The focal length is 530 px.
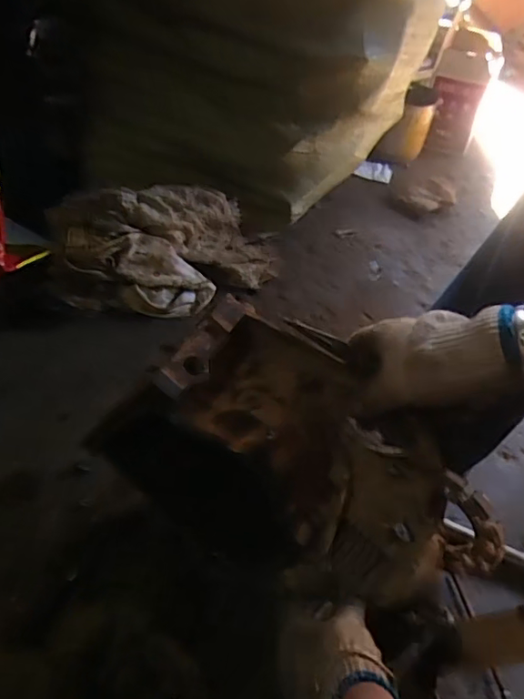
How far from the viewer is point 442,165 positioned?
1.240 m

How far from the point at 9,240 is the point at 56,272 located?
0.111 metres

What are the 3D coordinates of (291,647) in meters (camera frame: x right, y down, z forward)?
(0.022, 0.227, 0.407)

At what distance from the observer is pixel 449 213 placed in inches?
44.89

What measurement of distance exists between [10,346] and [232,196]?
0.494 metres

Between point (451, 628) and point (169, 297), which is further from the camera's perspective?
point (169, 297)

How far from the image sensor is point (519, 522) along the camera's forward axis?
689 millimetres

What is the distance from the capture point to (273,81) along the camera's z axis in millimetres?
900

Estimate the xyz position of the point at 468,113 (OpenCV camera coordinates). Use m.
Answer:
(0.486, -0.557, 1.262)

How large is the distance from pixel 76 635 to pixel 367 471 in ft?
1.057

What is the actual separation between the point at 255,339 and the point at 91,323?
1.456 feet

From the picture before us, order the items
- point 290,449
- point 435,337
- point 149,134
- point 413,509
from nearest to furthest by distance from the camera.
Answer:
point 435,337 < point 290,449 < point 413,509 < point 149,134

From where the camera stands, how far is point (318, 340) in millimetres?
447

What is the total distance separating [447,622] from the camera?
1.682 ft

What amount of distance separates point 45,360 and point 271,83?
1.915ft

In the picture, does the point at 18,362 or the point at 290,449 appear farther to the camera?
the point at 18,362

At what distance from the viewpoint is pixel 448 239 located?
3.533ft

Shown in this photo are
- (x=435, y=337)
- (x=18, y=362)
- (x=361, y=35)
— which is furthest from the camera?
(x=361, y=35)

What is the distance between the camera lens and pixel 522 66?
5.910 feet

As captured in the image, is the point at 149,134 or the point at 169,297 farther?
the point at 149,134

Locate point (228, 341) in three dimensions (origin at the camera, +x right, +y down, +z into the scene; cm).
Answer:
(-2.7, -0.6, 43.3)

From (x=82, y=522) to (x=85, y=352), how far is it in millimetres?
266

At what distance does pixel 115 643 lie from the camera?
1.682 feet
